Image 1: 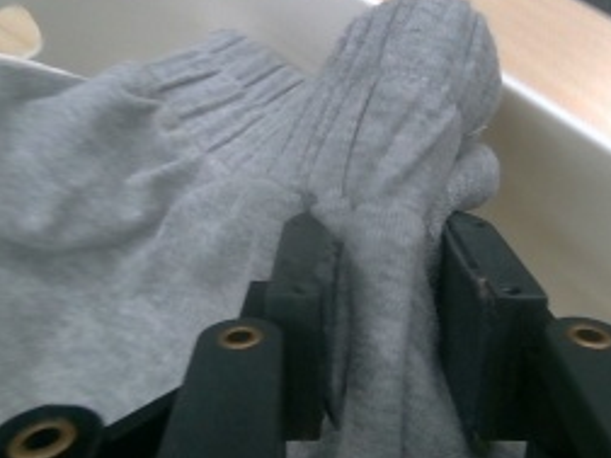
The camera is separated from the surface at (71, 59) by 22.3 cm.
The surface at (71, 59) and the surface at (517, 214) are 18.8 cm apart.
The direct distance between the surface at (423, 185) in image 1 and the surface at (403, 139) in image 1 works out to 1.1 cm.
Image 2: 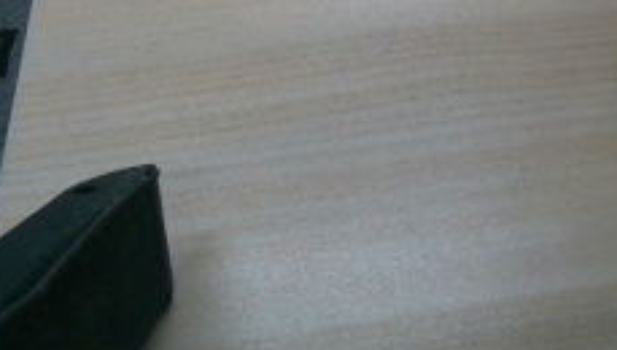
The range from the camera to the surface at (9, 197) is 12.2 cm.
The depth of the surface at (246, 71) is 12.7 cm.
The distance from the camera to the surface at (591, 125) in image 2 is 10.9 cm.
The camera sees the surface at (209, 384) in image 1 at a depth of 6.1 cm.
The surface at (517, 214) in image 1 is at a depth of 16.4 cm.
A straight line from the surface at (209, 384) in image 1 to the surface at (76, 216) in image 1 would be 11.0 cm long.
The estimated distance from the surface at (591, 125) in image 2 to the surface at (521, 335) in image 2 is 4.5 cm.
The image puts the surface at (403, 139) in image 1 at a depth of 10.0 cm.
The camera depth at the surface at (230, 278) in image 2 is 11.2 cm.
